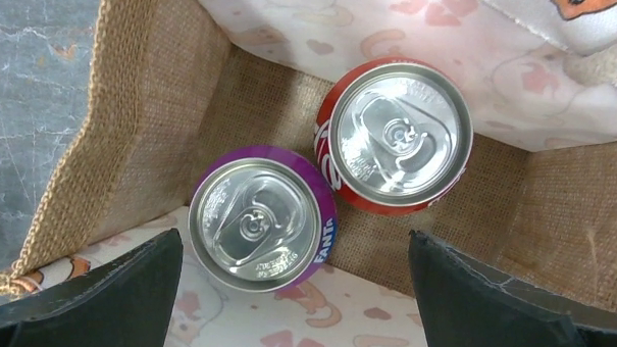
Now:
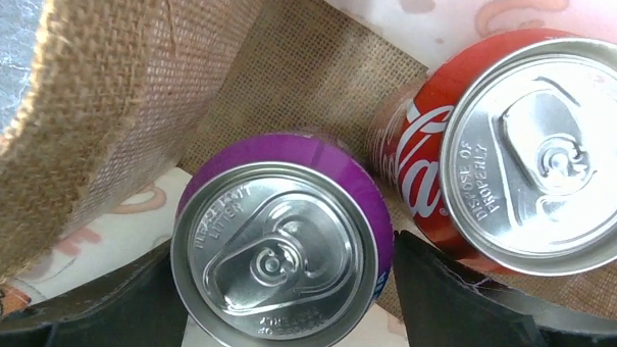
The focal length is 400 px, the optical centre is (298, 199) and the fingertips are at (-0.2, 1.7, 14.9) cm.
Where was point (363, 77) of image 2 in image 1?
[309, 107]
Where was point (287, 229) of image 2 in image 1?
[258, 200]
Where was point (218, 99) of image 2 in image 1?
[207, 148]
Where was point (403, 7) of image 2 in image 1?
[316, 52]
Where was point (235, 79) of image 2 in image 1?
[216, 131]
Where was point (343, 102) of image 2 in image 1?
[299, 129]
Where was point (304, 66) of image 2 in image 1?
[264, 110]
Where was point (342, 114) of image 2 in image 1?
[300, 138]
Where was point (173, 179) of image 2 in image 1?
[181, 211]
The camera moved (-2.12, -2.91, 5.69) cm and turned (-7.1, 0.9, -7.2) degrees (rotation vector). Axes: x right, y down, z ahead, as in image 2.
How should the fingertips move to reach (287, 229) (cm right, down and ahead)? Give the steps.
Match in image 1: (258, 200)
Lens distortion: small
Corrected for the turn = (258, 200) rotated by (7.1, -0.9, 7.2) degrees = (255, 145)
Disparity in y = 145 - 229 = -84 px
Pixels from centre = 145 - 199 = -54 px
Depth = (focal length × move down - pixels from centre × move ahead) / disparity = (400 × (-2.91) - (-54) × 5.69) / (-84) = (-1164 - (-307.26)) / (-84) = -856.74 / (-84) = 10.2 cm
Right of the camera = (x - centre x) × depth / focal length = (287 - 298) × 10.2 / 400 = -0.3 cm
Down from the camera = (y - centre y) × depth / focal length = (229 - 199) × 10.2 / 400 = 0.8 cm
Offset = (right, down, depth) - fingertips = (-0.3, 0.8, 10.2) - (-0.2, 1.7, 14.9) = (-0.1, -0.9, -4.7) cm
Would closing now pinch that exact spot? no
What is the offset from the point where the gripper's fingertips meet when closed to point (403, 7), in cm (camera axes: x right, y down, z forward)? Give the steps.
Match in image 1: (316, 52)
Lens distortion: small
Corrected for the turn = (316, 52) rotated by (7.1, -0.9, 7.2) degrees = (333, -4)
Disparity in x = 333 - 403 = -70 px
Pixels from centre = 333 - 298 = 35 px
Depth = (focal length × move right - pixels from centre × move ahead) / disparity = (400 × (-2.12) - 35 × 5.69) / (-70) = (-848 - 199.15) / (-70) = -1047.15 / (-70) = 15.0 cm
Right of the camera = (x - centre x) × depth / focal length = (403 - 298) × 15.0 / 400 = 3.9 cm
Down from the camera = (y - centre y) × depth / focal length = (7 - 199) × 15.0 / 400 = -7.2 cm
Offset = (right, down, depth) - fingertips = (3.9, -7.2, 15.0) - (-0.2, 1.7, 14.9) = (4.1, -8.9, 0.1) cm
Would closing now pinch that exact spot? no
